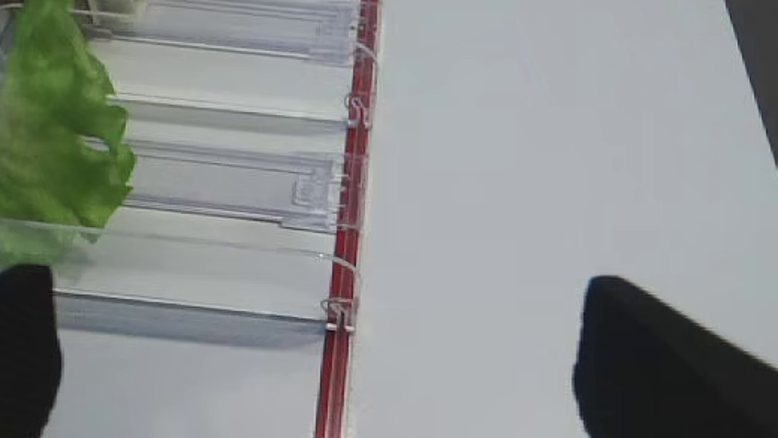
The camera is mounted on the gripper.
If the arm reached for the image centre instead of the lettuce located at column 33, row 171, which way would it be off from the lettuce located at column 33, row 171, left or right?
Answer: right
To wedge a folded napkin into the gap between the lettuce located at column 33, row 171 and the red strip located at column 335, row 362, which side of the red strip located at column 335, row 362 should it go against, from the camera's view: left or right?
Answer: left
